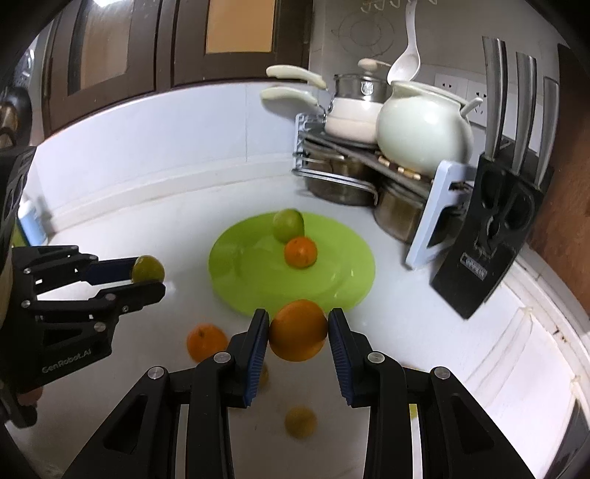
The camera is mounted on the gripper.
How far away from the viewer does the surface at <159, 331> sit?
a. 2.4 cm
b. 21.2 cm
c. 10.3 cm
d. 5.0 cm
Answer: b
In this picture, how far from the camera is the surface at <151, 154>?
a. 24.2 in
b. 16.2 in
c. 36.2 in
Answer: b
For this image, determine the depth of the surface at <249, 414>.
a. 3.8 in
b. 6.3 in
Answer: b
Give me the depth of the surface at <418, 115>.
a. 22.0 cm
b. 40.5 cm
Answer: a
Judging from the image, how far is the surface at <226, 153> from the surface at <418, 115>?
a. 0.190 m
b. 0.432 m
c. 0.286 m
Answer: b
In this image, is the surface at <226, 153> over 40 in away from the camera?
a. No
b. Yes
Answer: a
